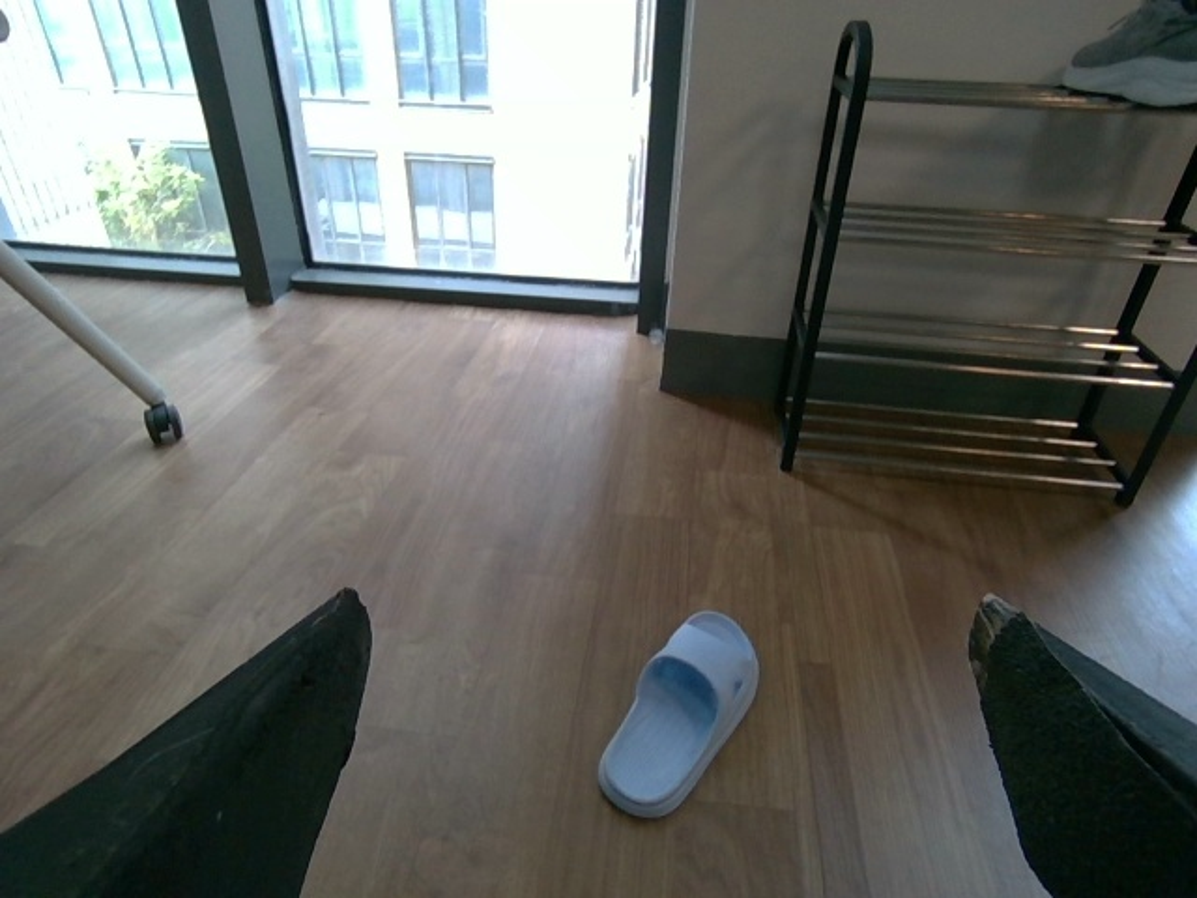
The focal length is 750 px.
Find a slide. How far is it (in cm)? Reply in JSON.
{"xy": [683, 711], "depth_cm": 66.5}
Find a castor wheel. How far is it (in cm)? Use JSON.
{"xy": [161, 423], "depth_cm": 109.2}
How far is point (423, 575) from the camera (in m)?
0.846
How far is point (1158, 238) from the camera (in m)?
0.947
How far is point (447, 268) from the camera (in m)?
1.682
